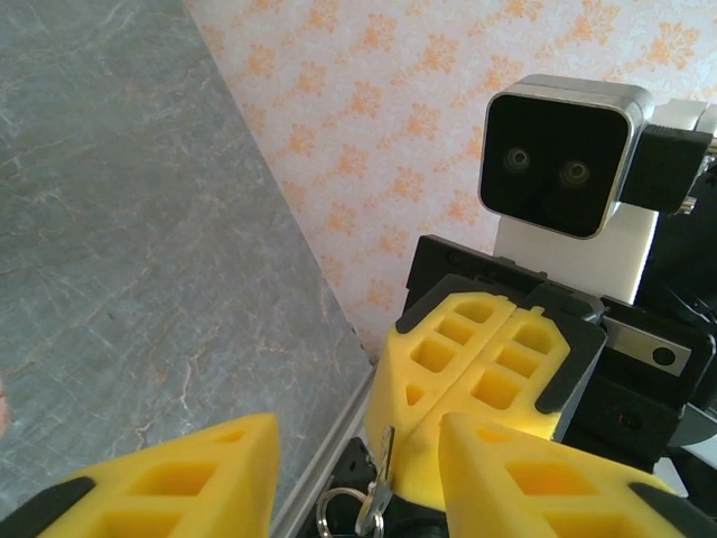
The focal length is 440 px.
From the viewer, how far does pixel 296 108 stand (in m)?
0.709

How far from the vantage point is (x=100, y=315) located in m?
0.333

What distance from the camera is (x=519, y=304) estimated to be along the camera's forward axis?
13.9 cm

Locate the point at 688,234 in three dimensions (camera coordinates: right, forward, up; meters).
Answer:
(0.138, 0.180, 0.015)

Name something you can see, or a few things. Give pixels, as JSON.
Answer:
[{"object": "key ring", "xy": [334, 518]}]

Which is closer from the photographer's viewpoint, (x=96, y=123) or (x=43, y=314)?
(x=43, y=314)

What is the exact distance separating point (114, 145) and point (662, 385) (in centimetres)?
45.1

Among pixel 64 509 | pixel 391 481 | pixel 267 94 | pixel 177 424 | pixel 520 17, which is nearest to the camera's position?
pixel 64 509

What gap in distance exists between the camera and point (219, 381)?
409 millimetres

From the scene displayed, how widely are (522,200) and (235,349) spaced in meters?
0.360

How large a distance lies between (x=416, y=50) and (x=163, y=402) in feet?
1.839

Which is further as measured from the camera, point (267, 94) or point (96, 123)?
point (267, 94)

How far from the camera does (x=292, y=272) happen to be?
59.8 cm

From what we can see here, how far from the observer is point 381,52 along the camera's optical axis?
2.118 feet

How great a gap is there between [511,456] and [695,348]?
0.337 feet

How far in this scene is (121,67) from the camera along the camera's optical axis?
0.462m

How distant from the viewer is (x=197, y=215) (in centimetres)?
47.6

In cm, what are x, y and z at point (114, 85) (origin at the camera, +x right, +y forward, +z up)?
(-24.2, 44.3, 18.7)
